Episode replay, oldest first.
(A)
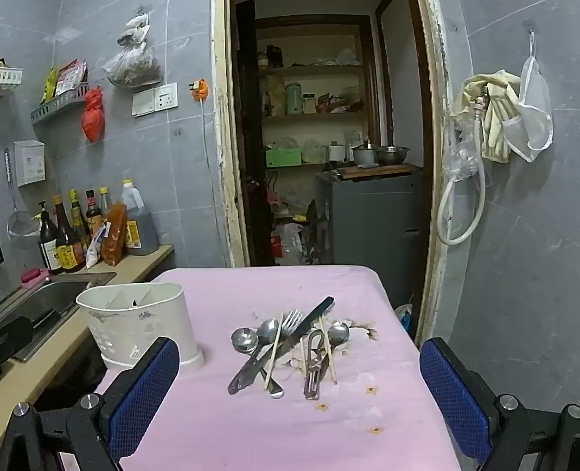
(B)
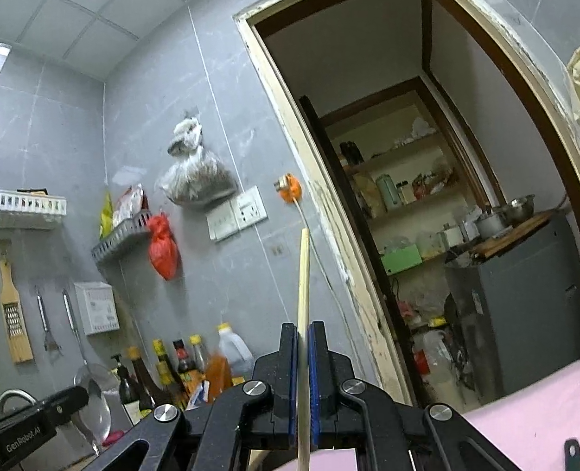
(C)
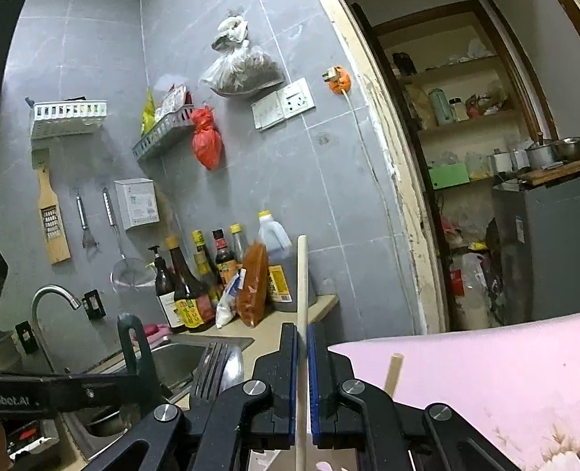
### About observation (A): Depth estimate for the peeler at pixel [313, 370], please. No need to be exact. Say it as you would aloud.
Thirty-six centimetres.

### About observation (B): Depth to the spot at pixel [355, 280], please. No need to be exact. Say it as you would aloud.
Sixty-four centimetres.

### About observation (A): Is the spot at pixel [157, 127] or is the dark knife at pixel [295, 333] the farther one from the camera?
The spot at pixel [157, 127].

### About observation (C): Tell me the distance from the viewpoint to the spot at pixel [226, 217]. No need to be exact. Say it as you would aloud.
Eighty-six centimetres.

